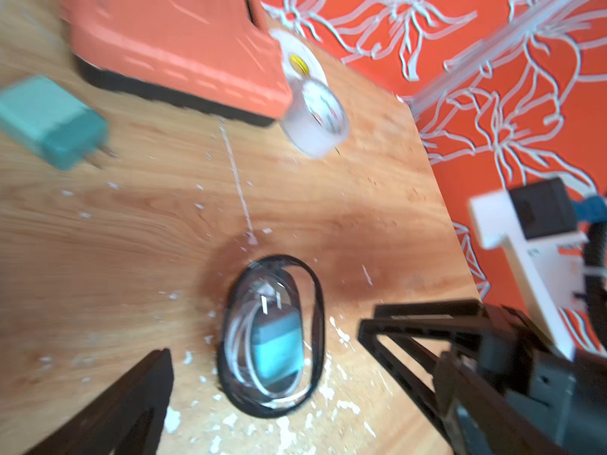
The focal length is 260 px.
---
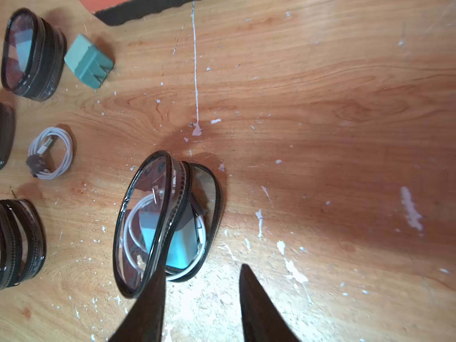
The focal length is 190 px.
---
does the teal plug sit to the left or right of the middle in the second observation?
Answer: left
